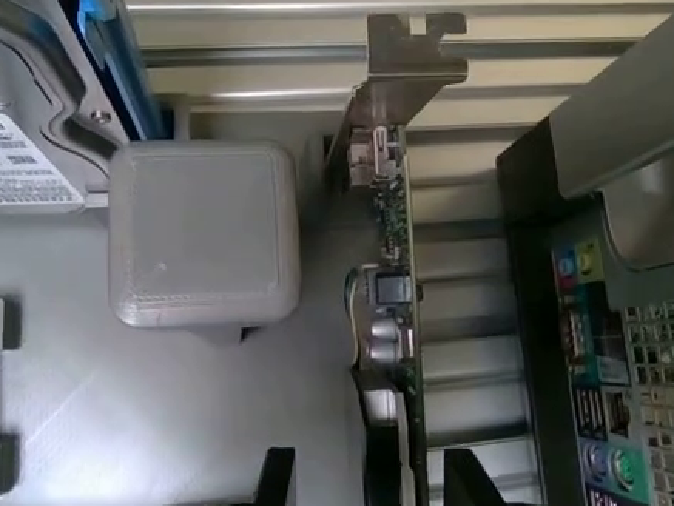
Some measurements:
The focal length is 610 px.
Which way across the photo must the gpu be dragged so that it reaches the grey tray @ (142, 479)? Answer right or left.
left

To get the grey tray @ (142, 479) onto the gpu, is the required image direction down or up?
up

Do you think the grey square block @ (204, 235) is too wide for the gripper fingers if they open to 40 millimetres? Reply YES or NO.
NO

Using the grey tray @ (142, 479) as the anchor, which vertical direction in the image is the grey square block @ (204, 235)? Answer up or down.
up

